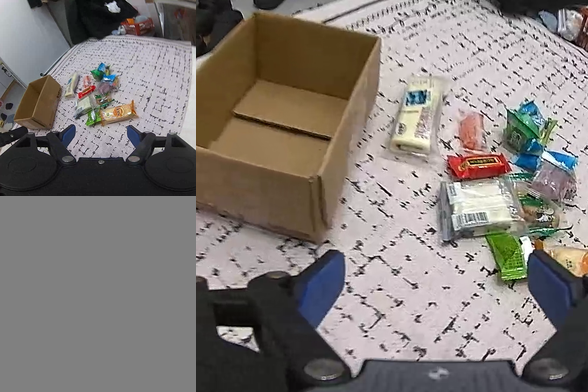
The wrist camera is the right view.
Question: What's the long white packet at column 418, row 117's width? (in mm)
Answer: Just about 45 mm.

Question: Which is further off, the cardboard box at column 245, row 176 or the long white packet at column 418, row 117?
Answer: the long white packet

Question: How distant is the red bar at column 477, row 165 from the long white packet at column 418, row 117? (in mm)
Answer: Around 85 mm, point to point.

